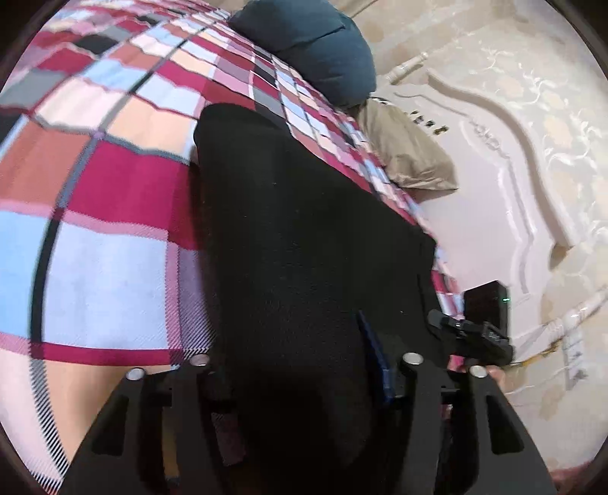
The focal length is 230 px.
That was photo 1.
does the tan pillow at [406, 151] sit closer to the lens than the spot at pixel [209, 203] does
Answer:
No.
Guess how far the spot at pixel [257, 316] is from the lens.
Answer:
About 91 mm.
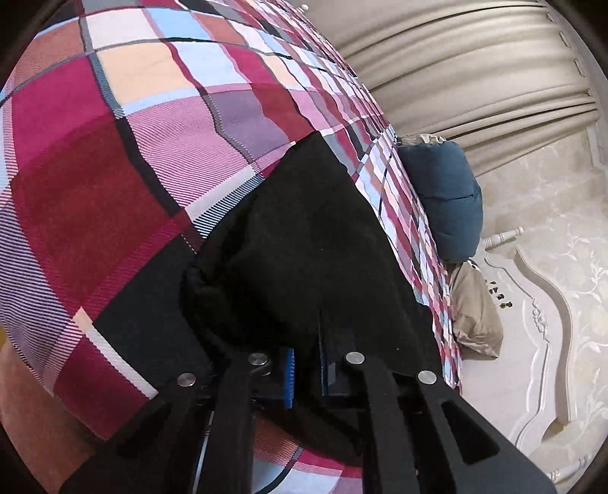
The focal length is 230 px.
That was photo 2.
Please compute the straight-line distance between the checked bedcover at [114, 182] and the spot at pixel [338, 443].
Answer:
About 194 mm.
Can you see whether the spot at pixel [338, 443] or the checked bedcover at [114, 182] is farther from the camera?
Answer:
The spot at pixel [338, 443].
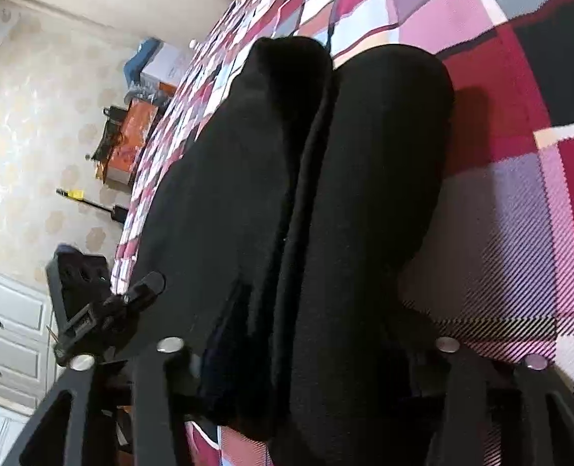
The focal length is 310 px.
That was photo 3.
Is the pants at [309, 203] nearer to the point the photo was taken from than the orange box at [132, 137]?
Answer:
Yes.
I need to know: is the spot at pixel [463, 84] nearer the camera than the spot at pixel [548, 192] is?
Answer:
No.
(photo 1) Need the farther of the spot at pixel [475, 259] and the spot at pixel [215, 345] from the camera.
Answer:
The spot at pixel [475, 259].
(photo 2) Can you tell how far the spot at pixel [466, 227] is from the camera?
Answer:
About 760 mm.
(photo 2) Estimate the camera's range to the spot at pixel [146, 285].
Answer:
About 76 mm.
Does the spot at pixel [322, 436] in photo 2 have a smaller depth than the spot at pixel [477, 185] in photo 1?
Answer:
Yes.
